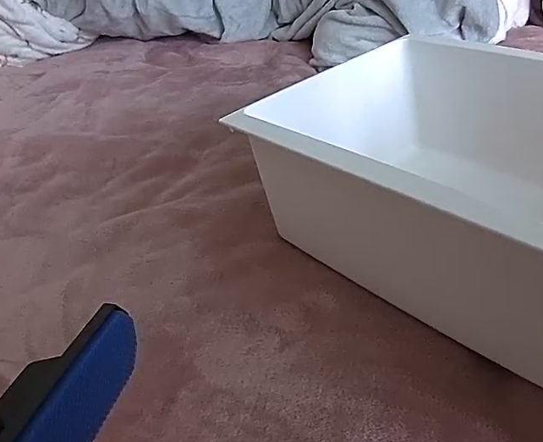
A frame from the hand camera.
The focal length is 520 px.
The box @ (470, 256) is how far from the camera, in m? about 0.205 metres
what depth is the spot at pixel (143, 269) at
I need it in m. about 0.358 metres
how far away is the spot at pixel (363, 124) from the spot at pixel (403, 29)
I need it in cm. about 26.4 centimetres
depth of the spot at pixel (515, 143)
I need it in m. about 0.342 metres
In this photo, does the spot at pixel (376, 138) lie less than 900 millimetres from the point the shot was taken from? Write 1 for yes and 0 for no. 1
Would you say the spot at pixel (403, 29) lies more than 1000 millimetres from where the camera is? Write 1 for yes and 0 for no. 0
